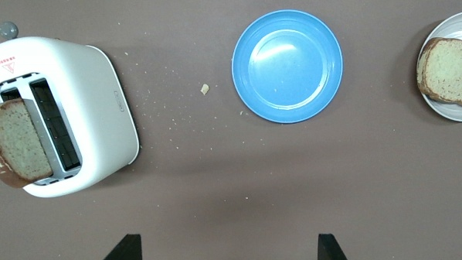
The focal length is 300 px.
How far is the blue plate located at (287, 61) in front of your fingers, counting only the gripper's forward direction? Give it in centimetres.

For the fingertips to be even with the blue plate located at (287, 61), the arm must advance 39.4 cm.

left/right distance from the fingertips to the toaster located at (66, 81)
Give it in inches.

Lining my fingers up with the toaster located at (66, 81) takes a sideways move of 9.4 in to the left.

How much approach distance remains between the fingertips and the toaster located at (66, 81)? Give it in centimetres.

The gripper's remaining advance to be level with the toaster located at (66, 81) is 24.6 cm.

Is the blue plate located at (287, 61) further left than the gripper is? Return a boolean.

False

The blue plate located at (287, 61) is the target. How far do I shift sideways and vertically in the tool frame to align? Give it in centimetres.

The sideways and vertical offset from the gripper's axis to the blue plate located at (287, 61) is 7.9 cm to the right and 14.7 cm up.

